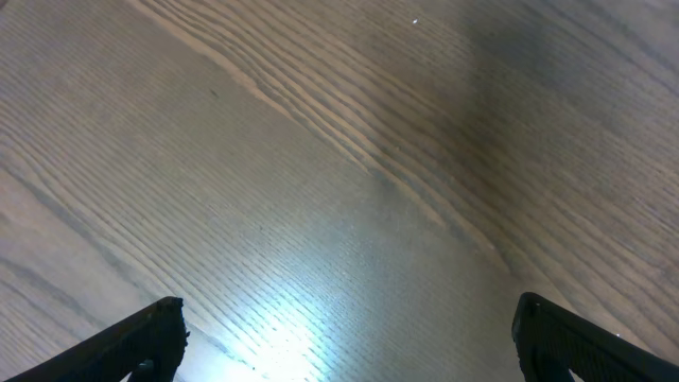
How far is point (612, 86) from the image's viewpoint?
0.914 ft

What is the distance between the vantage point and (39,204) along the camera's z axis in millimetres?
299

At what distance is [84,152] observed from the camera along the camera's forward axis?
0.299m

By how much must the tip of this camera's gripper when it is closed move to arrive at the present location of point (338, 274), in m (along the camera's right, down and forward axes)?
(-0.001, 0.033, 0.186)

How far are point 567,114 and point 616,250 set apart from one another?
0.116 meters

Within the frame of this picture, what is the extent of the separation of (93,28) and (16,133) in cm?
11.6

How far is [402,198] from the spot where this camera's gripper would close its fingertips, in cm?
19.5

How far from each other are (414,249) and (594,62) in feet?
0.704

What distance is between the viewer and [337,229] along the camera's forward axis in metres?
0.283

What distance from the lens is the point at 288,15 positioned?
0.975 ft

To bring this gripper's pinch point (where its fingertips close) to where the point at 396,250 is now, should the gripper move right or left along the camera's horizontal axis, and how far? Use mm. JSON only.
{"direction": "right", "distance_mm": 45}

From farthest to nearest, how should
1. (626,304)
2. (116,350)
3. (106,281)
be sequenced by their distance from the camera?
(106,281), (626,304), (116,350)

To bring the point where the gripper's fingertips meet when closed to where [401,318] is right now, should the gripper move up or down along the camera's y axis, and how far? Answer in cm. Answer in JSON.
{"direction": "down", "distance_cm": 6.8}

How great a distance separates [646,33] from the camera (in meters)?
0.280

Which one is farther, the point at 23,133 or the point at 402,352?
the point at 23,133

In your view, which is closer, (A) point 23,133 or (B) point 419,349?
(B) point 419,349

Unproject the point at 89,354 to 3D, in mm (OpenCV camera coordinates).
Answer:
(-47, 31, 64)

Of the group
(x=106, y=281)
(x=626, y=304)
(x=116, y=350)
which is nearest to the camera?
(x=116, y=350)

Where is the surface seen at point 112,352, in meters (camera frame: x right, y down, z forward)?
(-0.046, 0.032, 0.068)

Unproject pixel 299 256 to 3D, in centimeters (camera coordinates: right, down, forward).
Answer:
(-3.4, 5.3, 28.4)

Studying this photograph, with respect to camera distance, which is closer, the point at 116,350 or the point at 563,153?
the point at 116,350

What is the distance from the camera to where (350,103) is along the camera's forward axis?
0.949 ft

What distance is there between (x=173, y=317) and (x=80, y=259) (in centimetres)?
27.3

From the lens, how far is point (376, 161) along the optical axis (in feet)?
0.935

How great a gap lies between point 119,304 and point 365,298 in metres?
0.209

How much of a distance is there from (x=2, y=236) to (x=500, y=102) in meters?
0.443

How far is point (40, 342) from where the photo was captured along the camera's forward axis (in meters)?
0.292
